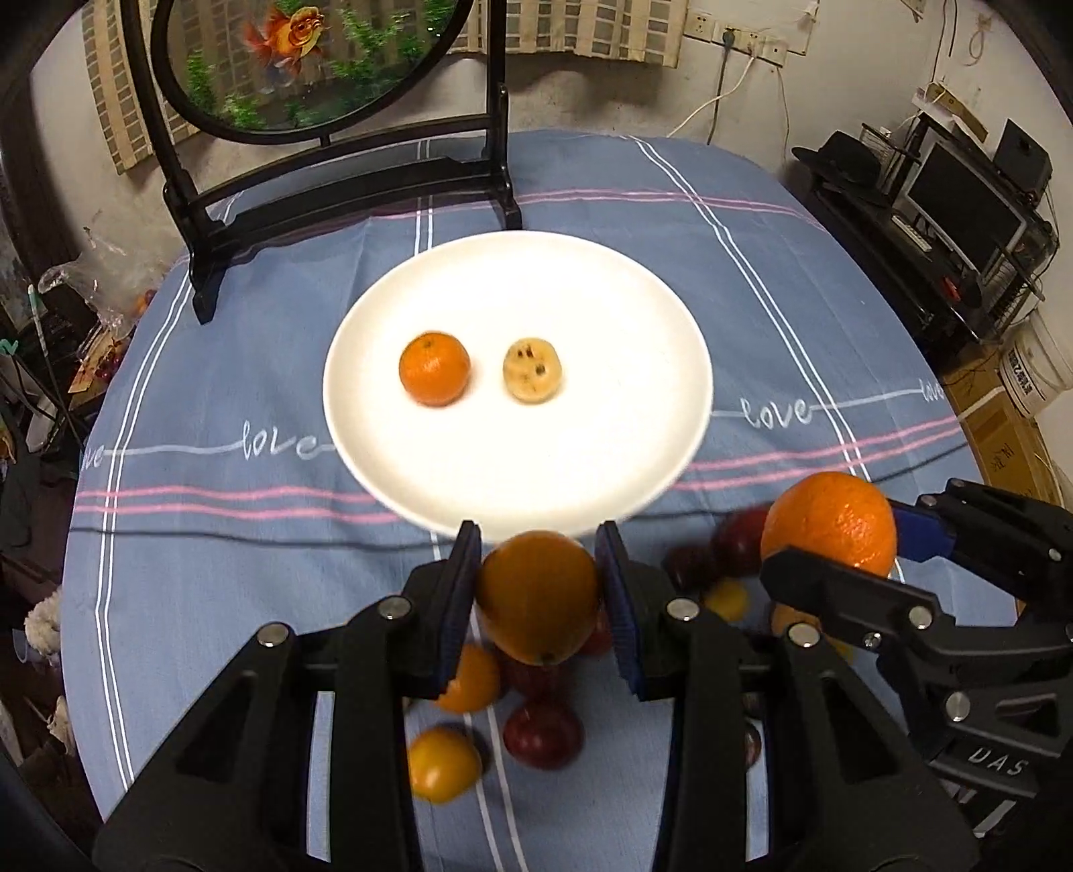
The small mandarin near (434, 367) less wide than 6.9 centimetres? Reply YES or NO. YES
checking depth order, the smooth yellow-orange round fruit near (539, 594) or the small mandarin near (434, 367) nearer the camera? smooth yellow-orange round fruit
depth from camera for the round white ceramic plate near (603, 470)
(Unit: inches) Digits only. 9.6
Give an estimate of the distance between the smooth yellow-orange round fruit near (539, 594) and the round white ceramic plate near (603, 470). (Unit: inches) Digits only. 6.1
